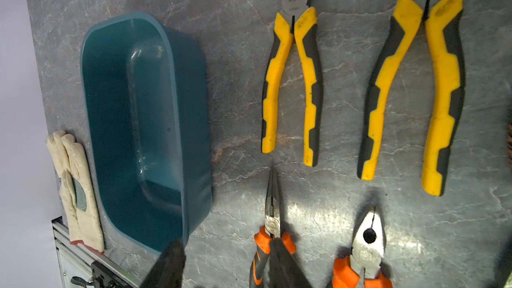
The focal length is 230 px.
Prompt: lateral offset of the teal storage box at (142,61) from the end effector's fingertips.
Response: About 4.5 inches to the left.

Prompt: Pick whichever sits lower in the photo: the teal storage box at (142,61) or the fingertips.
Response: The fingertips are lower in the photo.

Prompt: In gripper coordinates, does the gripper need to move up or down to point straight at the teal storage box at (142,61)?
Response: Shift up.

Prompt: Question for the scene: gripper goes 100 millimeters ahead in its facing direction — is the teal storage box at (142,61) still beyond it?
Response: yep

